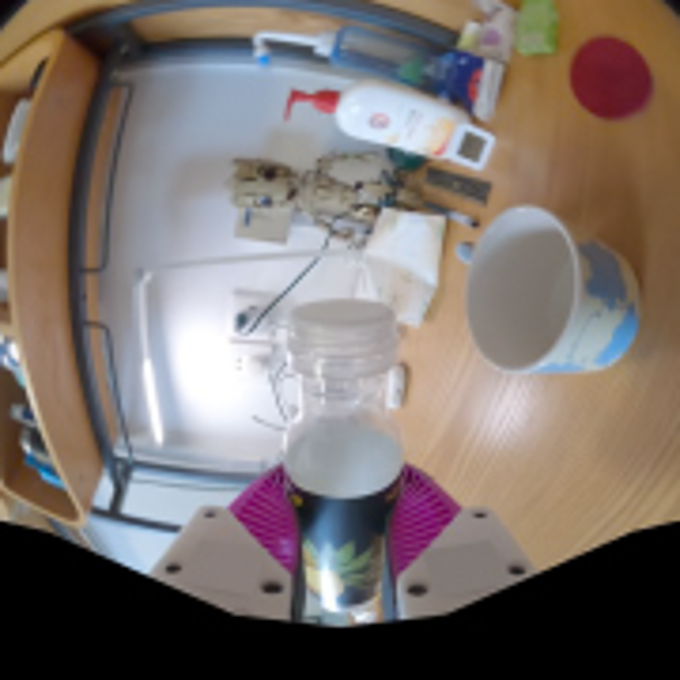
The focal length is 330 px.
Prompt: Can you tell how far the wooden table at pixel (485, 417) is from the camera in inches? Answer in JSON.
Response: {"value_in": 10.6}

Prompt: Checking: how far is the white cup at pixel (553, 289) from my camera right now in inches? Answer in JSON.
Response: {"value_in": 7.2}

Prompt: Tell me the distance from the viewpoint to the spot at (398, 224). Use inches. Answer in JSON.
Response: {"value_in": 13.2}

Prompt: Distance of the spot at (477, 164) from the lens in inches? Answer in JSON.
Response: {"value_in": 10.8}

Prompt: Give the 3D distance separating the white cup at pixel (553, 289) and the wooden table at pixel (485, 417). Use inches. Answer in JSON.
Response: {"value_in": 5.3}

Prompt: Note to self: check how much farther the spot at (425, 232) is from the camera than the spot at (413, 530). Use inches. Answer in JSON.
Response: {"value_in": 9.8}

Prompt: If you stretched a string from the spot at (477, 164) straight to the spot at (553, 485), how long would it be in inches? Answer in JSON.
Response: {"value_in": 11.6}

